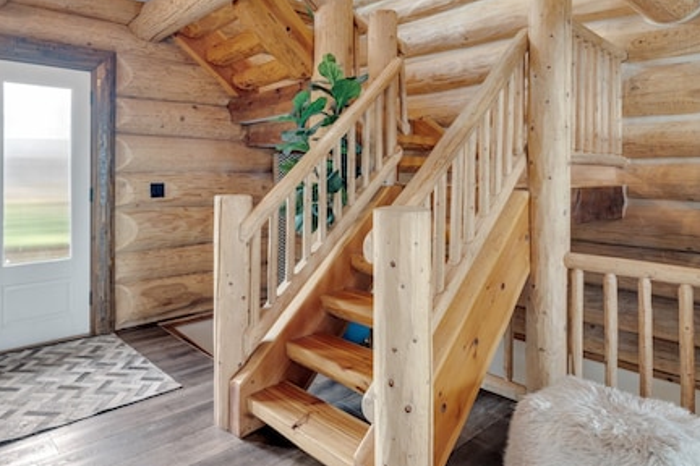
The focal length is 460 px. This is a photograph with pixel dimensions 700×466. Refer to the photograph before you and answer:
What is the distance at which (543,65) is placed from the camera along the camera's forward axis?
235 centimetres

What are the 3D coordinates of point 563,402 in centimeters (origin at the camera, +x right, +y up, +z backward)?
(86, -69, -211)

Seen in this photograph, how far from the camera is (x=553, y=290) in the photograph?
2.50 m

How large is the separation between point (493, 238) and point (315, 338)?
1075 mm

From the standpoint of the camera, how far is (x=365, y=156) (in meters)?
2.88

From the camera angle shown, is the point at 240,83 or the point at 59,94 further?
the point at 240,83

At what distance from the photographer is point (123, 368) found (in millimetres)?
3114

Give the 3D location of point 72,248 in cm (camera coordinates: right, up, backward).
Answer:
(-226, -13, -349)

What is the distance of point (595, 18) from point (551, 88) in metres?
1.19

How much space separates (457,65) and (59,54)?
313 centimetres

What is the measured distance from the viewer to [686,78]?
286 centimetres

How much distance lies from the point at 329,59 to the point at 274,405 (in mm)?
2088

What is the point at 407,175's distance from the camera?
405cm

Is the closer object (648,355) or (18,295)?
(648,355)

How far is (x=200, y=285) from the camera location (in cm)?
434

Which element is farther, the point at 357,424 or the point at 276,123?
the point at 276,123

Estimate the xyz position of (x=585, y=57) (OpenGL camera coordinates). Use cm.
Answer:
(131, 100, -270)

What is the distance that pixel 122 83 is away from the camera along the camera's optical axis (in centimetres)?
361

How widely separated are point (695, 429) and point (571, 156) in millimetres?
1274

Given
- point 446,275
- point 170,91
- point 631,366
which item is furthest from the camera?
point 170,91

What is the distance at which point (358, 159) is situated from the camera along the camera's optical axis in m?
3.18

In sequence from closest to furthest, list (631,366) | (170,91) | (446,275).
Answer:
(446,275), (631,366), (170,91)

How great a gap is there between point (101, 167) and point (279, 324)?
7.14ft
